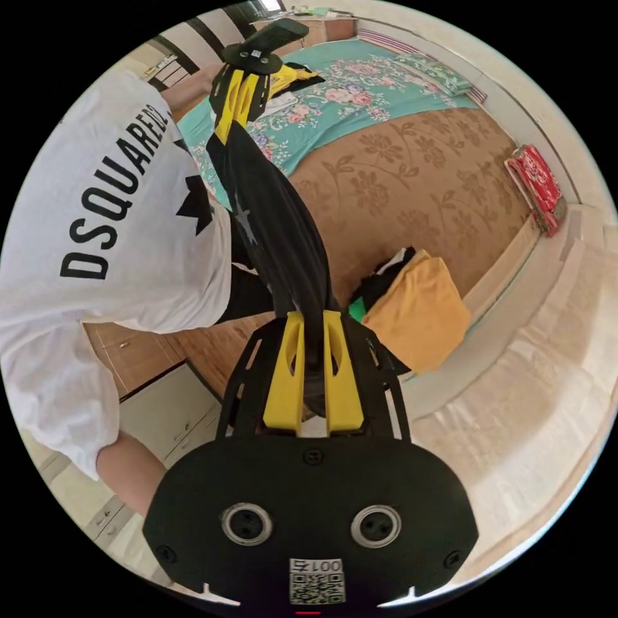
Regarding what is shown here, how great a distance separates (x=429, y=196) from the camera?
556mm

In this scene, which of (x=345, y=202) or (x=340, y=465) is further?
(x=345, y=202)

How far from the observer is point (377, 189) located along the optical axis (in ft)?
1.927

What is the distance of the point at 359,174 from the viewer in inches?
23.00

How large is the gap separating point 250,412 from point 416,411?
720 mm

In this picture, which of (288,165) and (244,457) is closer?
(244,457)

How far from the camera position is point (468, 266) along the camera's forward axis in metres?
0.582

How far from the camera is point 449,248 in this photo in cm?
58.5

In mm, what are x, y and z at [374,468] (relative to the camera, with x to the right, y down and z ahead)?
(18, 45, 40)

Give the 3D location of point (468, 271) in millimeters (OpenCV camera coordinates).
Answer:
(673, -185, 586)

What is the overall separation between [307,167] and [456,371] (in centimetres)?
101.3

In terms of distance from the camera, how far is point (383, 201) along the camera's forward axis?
1.948 feet

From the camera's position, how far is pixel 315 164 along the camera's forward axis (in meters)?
0.598

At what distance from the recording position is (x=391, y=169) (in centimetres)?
56.0

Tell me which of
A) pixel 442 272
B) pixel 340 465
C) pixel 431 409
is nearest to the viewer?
pixel 340 465

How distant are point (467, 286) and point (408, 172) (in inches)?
21.36

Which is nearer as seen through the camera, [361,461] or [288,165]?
[361,461]

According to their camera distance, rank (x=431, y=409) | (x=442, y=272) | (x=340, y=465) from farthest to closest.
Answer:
(x=431, y=409) > (x=442, y=272) > (x=340, y=465)

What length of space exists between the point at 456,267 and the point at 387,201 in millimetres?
393

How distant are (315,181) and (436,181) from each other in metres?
0.529

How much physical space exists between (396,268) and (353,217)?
27.8 cm

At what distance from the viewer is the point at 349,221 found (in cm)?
62.9

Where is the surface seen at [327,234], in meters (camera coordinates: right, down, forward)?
(0.060, -0.310, 0.650)
